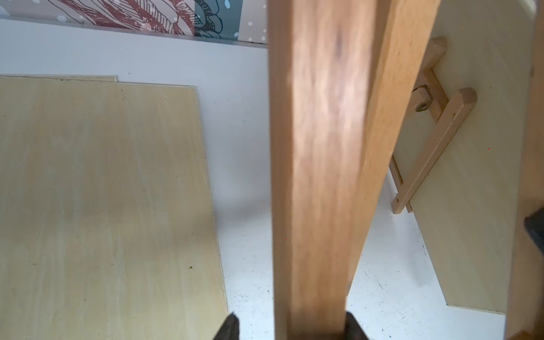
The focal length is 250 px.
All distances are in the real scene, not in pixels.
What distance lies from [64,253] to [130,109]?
0.201 m

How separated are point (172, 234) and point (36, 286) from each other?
135 mm

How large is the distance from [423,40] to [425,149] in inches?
11.34

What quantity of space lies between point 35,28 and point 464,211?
64.1cm

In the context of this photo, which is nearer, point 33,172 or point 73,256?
point 73,256

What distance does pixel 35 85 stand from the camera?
1.218 ft

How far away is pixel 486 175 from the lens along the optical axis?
246mm

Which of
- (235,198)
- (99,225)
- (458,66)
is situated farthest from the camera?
(235,198)

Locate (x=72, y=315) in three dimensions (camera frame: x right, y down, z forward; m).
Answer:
(-0.205, 0.142, 0.274)

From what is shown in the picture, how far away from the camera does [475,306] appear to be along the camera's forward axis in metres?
0.298

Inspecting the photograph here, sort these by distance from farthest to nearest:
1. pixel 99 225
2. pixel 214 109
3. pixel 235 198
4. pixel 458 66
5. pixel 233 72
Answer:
pixel 233 72 > pixel 214 109 > pixel 235 198 > pixel 99 225 > pixel 458 66

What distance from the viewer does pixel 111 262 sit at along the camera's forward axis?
0.305m

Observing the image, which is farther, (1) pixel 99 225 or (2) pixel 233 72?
(2) pixel 233 72

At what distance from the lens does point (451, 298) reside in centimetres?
34.9

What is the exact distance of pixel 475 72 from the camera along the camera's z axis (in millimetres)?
239

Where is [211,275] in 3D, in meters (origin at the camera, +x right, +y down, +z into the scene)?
(-0.076, 0.127, 0.330)

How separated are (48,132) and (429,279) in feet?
2.022

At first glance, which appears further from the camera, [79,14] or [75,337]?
[79,14]

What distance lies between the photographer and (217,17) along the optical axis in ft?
1.693

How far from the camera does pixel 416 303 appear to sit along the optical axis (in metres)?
0.404

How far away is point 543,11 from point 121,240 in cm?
38.2

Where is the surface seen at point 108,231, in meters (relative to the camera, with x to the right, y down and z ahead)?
(-0.195, 0.069, 0.318)

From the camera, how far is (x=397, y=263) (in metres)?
0.428
